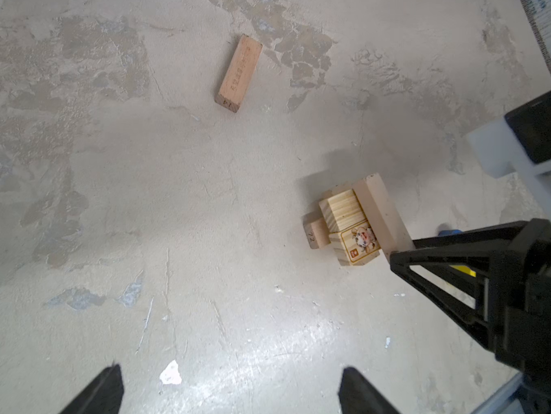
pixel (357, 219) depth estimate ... 268 mm
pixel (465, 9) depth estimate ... 487 mm
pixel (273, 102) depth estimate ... 302 mm
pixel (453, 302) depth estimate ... 221 mm
